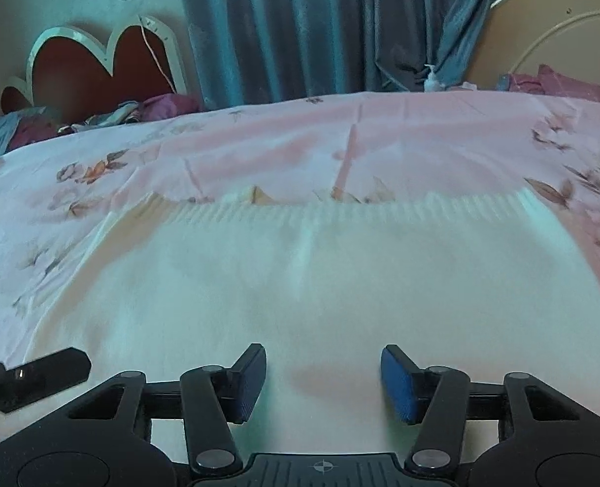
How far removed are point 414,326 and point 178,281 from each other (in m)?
0.163

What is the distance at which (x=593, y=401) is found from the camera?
13.1 cm

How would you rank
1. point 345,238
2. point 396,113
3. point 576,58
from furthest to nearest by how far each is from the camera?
point 576,58
point 396,113
point 345,238

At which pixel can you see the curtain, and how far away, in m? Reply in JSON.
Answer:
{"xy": [324, 6], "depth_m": 1.243}

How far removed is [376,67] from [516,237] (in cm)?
134.1

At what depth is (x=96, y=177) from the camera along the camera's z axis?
1.356 feet

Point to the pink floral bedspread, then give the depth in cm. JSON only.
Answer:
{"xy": [373, 136], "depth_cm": 37.1}

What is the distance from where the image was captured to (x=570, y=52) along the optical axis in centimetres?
110.8

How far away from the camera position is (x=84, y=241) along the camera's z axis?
1.068ft

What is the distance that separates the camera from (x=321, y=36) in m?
1.333

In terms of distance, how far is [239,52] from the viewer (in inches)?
55.03

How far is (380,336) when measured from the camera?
190 mm

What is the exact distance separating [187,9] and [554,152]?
1.546 metres

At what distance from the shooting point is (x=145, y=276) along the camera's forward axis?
0.263m

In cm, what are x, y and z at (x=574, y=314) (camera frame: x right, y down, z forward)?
(16.0, 4.0, 16.9)

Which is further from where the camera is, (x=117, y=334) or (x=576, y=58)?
(x=576, y=58)

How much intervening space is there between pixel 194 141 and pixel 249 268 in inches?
9.88

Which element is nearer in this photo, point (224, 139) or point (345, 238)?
point (345, 238)

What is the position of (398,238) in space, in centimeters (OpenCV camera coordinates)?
(6.7, -0.4, 24.7)
